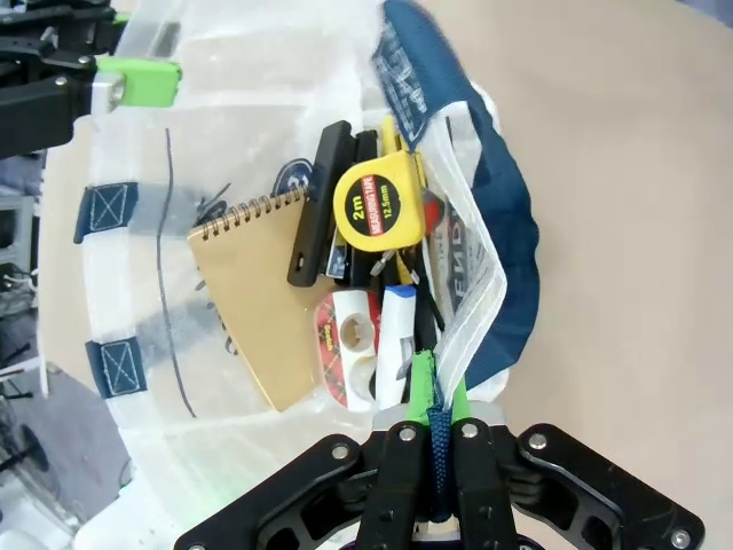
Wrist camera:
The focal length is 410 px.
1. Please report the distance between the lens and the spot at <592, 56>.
Maybe 27.5 cm.
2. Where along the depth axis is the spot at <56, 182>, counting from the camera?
Close to 43.6 cm.
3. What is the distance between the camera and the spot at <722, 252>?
Its depth is about 27.3 cm.
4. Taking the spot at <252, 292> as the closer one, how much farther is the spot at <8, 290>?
It's 113.9 cm deeper.
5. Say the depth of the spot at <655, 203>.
28.4 cm from the camera.
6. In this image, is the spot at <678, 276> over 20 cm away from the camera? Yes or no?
yes
